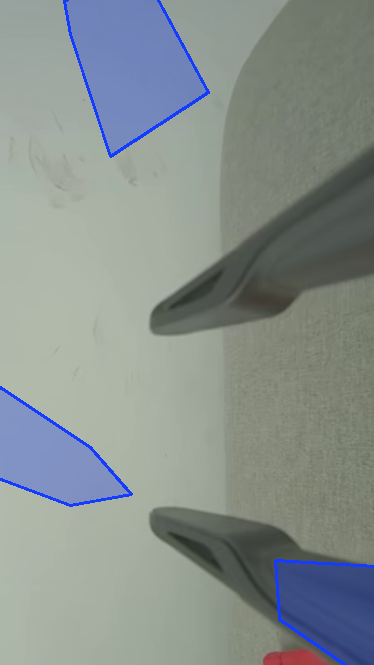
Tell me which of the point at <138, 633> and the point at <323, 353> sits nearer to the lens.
That would be the point at <323, 353>.
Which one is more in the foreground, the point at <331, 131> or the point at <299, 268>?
The closer one is the point at <299, 268>.
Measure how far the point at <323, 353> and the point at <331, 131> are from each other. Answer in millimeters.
Estimated: 142 mm.
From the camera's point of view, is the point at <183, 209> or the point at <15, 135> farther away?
The point at <183, 209> is more distant.
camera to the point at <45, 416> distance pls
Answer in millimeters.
About 498 mm from the camera.
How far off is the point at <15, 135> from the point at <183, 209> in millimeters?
~227 mm
